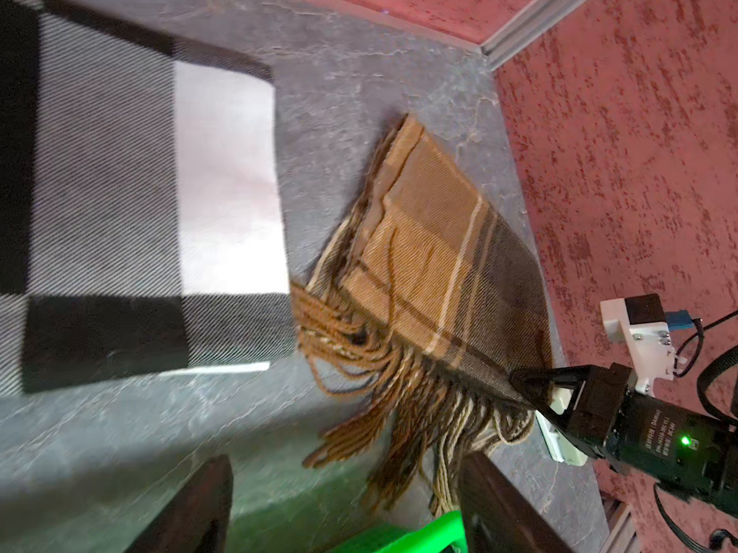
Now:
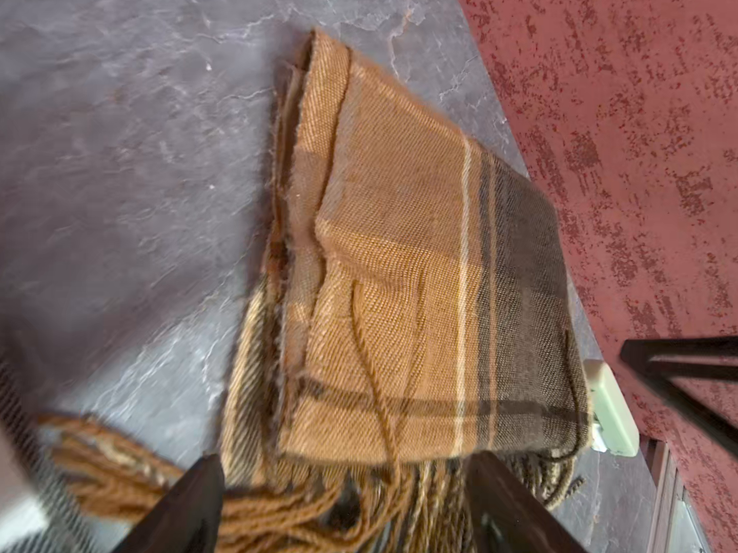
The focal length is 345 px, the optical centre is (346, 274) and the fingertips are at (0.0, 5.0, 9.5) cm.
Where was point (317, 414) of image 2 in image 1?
[361, 277]
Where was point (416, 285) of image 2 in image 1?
[428, 251]
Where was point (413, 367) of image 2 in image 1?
[415, 288]
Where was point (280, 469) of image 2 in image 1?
[335, 298]
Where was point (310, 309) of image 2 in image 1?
[371, 233]
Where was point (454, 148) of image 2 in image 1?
[471, 197]
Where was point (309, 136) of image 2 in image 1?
[392, 158]
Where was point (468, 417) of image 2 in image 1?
[443, 338]
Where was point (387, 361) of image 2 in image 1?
[402, 276]
